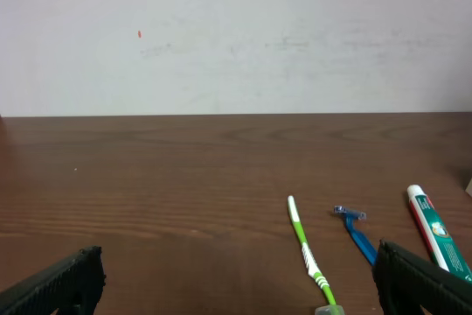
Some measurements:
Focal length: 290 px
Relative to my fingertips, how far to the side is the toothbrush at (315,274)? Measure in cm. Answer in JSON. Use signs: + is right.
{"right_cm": 8}
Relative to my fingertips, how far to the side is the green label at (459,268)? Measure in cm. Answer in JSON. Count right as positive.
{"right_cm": 21}
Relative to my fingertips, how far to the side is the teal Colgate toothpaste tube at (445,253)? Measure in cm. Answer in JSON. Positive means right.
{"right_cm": 21}
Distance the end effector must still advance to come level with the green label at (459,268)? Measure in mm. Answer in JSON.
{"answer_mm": 121}
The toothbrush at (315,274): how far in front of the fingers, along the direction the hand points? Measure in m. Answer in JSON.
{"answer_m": 0.12}
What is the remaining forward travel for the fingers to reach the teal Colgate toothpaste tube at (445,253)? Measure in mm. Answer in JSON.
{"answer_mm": 136}
